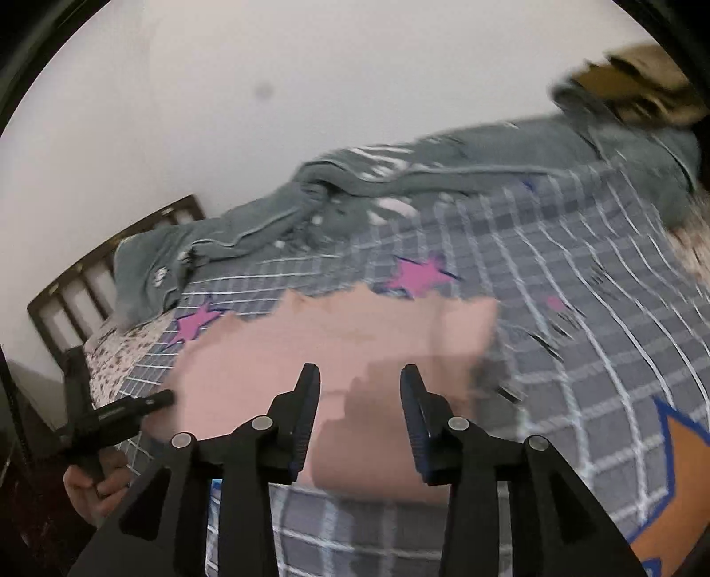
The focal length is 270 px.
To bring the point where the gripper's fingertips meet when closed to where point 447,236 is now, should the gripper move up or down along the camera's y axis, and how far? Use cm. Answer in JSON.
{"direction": "up", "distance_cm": 15.0}

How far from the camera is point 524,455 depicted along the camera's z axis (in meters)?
0.061

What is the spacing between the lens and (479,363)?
204 mm

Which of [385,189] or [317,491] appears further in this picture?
[385,189]

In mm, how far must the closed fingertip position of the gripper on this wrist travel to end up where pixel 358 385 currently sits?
85

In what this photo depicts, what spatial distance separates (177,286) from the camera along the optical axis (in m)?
0.674

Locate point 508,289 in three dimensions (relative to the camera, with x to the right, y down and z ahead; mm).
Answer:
(169, -16, 282)

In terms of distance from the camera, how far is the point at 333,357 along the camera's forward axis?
247mm

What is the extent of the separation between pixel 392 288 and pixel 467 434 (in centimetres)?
32.1

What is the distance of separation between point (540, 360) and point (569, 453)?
0.274ft

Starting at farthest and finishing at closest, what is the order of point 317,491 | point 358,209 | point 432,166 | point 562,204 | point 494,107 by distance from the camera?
point 494,107, point 358,209, point 432,166, point 562,204, point 317,491

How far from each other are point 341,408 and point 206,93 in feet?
4.295

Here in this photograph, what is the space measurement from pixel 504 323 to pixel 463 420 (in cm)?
18.7

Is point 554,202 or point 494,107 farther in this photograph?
point 494,107

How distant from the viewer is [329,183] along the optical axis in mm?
553

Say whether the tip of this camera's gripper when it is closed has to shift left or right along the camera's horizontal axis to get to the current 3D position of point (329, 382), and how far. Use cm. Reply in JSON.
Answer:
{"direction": "left", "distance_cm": 2.7}

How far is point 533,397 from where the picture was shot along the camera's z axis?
155 millimetres

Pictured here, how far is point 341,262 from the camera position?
1.682ft

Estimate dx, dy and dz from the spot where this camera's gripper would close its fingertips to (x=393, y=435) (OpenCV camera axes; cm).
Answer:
(2.1, 5.1, 3.6)

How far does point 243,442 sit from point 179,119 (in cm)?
146.3

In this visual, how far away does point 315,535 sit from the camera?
13.5 cm

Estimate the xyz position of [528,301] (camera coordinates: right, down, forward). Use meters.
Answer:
(0.176, -0.002, 0.250)

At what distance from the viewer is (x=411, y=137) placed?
0.734 metres

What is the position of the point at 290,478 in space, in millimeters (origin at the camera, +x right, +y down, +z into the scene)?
(-20, 50, 64)

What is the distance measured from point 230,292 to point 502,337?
1.786 feet

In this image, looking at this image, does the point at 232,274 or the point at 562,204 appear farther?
the point at 232,274

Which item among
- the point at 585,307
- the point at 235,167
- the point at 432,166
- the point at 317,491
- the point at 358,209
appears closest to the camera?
the point at 317,491
